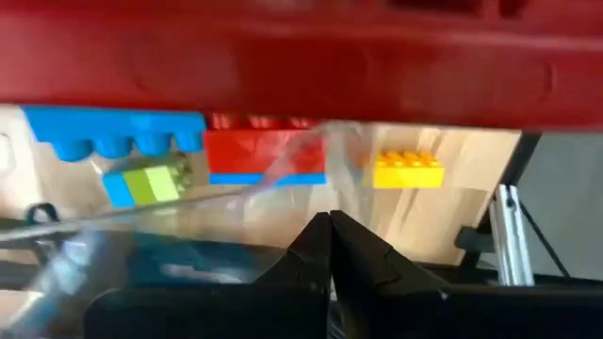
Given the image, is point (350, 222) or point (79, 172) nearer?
point (350, 222)

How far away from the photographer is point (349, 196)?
0.308 m

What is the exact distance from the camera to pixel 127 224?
12.01 inches

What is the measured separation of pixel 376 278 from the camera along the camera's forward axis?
6.1cm

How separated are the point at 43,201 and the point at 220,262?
0.180 m

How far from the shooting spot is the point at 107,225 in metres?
0.302

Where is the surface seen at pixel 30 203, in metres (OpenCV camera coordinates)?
(-0.265, 0.030, 0.292)

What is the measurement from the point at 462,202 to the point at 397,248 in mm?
84

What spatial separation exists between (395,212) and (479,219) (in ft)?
0.314

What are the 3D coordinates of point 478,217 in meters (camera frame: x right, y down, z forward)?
(0.188, 0.049, 0.328)

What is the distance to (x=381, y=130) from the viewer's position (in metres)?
0.277

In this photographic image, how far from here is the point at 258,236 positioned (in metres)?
0.324

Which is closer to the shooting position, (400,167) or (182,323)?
(182,323)

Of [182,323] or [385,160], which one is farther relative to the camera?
[385,160]

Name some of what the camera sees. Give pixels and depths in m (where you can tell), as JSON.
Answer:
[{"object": "green block", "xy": [155, 182], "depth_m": 0.266}, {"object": "yellow block", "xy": [407, 169], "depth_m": 0.278}, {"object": "blue block", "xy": [114, 133]}, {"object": "red block", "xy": [265, 153]}]

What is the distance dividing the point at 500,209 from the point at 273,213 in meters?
0.230

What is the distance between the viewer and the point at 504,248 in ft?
0.973

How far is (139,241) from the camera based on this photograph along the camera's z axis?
31.4 centimetres
